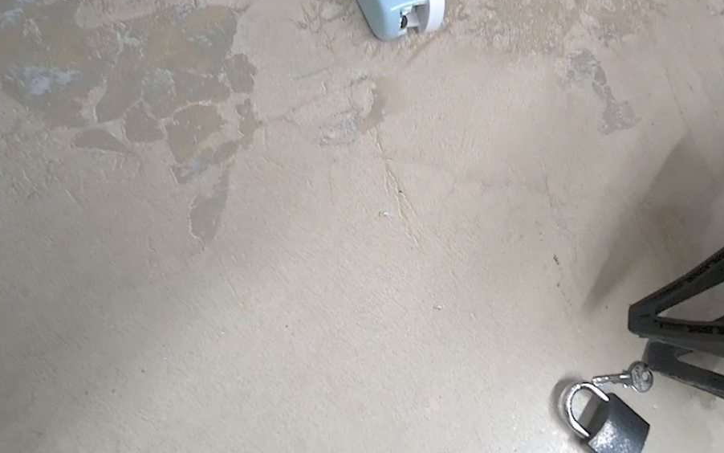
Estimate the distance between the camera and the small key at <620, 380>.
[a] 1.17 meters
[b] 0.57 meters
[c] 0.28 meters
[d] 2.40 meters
[c]
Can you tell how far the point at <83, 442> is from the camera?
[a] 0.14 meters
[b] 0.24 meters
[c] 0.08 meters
[b]
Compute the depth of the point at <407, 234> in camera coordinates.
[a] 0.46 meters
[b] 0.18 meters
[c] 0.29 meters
[c]
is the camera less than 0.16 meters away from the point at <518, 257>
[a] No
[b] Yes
[a]
